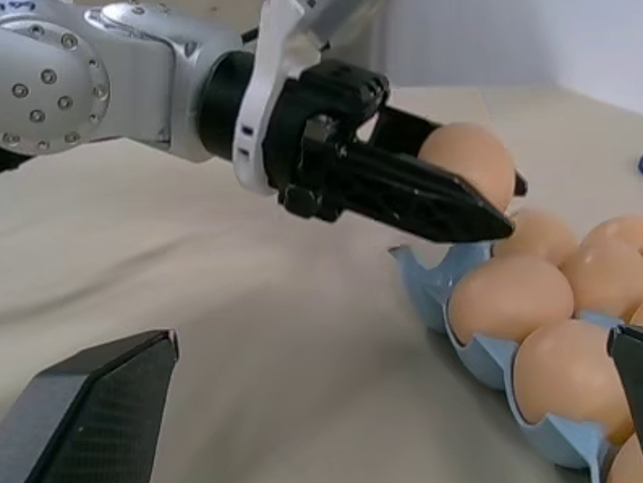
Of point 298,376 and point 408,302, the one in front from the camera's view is point 298,376.
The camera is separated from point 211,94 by 0.278 m.
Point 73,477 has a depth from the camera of 0.067 m.
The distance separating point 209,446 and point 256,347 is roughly 0.062 m.
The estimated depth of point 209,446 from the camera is 0.221 m.
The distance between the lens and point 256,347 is 0.277 m.
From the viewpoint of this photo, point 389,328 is 0.296 m away.
